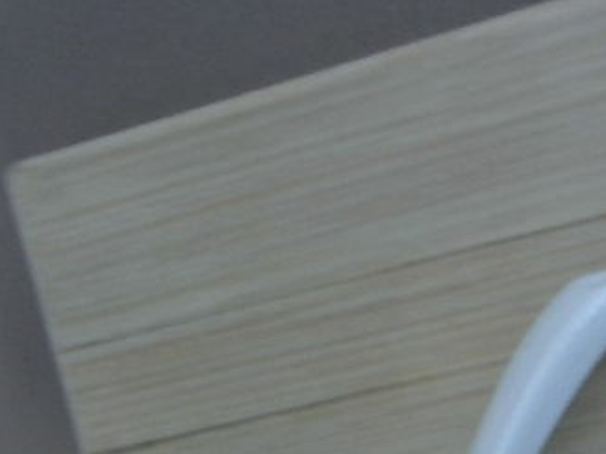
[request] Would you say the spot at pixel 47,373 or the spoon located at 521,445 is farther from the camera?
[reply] The spot at pixel 47,373.
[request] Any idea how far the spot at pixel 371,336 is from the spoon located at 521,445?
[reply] 3.5 cm.
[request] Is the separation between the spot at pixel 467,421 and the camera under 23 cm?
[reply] Yes.
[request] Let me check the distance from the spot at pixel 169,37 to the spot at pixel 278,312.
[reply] 6.6 cm.
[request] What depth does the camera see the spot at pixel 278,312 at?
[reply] 17.4 cm.
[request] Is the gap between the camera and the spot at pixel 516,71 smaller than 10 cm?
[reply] No.
